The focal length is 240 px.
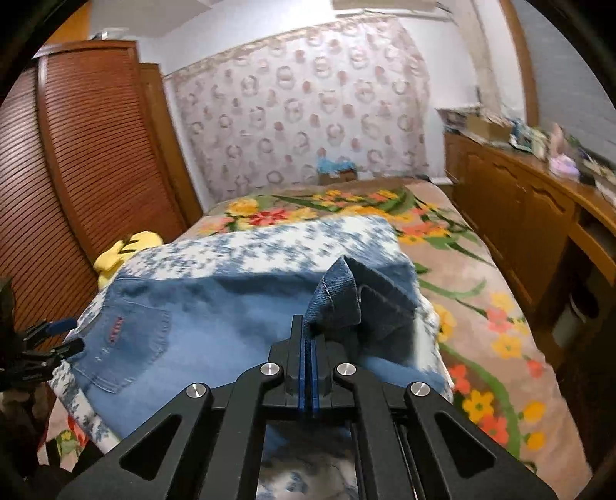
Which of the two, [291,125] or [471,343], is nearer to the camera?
[471,343]

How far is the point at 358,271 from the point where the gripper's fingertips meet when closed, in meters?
0.043

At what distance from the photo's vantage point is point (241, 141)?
187.9 centimetres

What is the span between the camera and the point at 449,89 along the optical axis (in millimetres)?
1312

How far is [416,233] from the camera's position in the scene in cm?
81.2

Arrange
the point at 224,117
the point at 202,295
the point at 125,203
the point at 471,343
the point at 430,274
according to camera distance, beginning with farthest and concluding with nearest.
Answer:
the point at 224,117
the point at 125,203
the point at 430,274
the point at 471,343
the point at 202,295

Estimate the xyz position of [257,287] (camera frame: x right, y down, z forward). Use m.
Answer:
(-0.057, 0.028, 0.277)

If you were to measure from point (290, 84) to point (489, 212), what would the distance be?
5.767 ft

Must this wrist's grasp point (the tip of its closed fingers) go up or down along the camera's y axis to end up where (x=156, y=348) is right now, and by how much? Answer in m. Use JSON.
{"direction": "down", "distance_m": 0.063}

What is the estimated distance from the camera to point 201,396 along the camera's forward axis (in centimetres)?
6.1

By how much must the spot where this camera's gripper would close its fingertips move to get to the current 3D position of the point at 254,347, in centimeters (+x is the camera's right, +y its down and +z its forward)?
(-5.1, 4.5, 8.8)

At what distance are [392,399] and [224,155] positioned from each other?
231.2cm

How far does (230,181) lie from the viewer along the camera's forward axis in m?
2.120

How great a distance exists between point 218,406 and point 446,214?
1.077 meters

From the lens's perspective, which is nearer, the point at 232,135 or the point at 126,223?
the point at 126,223

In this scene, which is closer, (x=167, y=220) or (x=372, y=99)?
(x=167, y=220)

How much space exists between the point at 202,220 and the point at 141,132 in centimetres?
66.8

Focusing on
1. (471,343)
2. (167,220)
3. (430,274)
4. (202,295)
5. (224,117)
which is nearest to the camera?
(202,295)

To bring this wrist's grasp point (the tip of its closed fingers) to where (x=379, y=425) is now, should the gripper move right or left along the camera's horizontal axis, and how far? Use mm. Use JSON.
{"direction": "right", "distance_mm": 19}

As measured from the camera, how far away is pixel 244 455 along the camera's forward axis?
42 millimetres

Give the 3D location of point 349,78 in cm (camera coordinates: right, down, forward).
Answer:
(34.8, -146.8, 145.3)

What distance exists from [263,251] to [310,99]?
1791 mm

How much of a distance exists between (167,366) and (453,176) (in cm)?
214.2

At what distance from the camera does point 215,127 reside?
5.927 feet

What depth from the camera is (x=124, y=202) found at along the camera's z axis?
2.951ft

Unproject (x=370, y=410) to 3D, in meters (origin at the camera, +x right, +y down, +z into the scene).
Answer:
(0.018, 0.042, 0.057)

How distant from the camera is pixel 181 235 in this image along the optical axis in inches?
47.30
